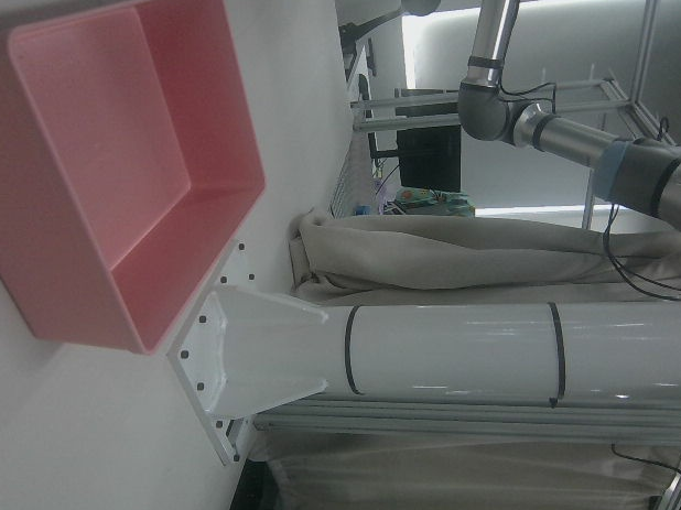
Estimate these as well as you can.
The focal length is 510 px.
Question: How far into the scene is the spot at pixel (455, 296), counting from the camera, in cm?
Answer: 102.9 cm

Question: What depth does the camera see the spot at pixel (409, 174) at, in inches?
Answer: 104.7 in

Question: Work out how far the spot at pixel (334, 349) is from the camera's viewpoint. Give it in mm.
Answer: 669 mm

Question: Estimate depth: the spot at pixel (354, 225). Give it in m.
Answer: 1.101 m

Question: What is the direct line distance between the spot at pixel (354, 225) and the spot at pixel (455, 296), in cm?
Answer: 26.3 cm

